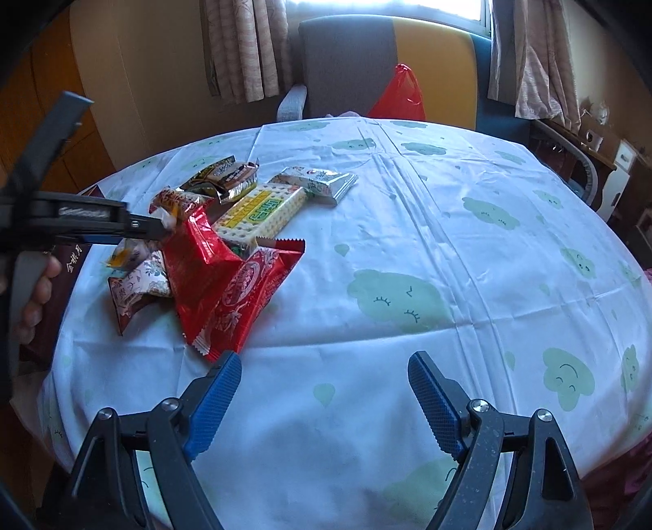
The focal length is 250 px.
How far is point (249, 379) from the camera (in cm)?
12.9
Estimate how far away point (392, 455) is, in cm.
9.9
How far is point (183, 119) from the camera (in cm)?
105.2
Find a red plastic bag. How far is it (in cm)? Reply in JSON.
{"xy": [401, 100], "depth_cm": 51.4}
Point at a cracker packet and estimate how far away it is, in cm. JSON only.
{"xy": [327, 186], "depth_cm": 22.4}
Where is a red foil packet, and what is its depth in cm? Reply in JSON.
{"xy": [250, 289], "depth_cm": 14.4}
